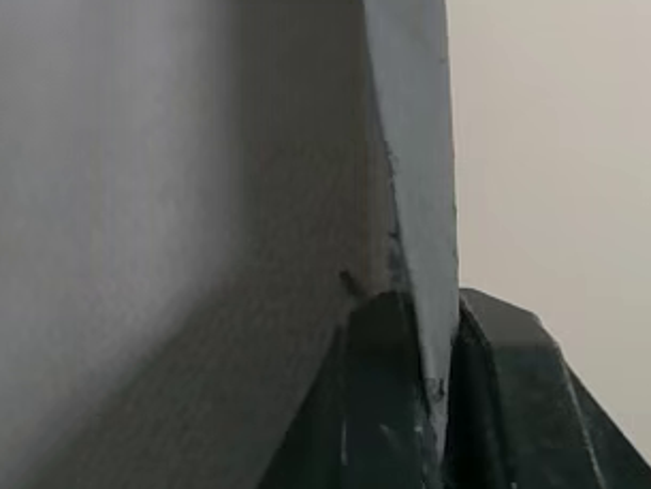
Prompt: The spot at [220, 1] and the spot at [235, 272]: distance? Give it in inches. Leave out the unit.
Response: 1.6

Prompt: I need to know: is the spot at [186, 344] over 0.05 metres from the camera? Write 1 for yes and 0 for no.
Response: 1

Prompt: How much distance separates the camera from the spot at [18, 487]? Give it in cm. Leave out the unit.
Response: 9.4

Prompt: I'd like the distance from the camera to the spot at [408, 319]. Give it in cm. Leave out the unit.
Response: 7.8

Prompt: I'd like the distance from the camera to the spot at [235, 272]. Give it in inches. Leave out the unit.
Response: 4.2

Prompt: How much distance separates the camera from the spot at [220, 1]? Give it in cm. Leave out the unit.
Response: 12.0

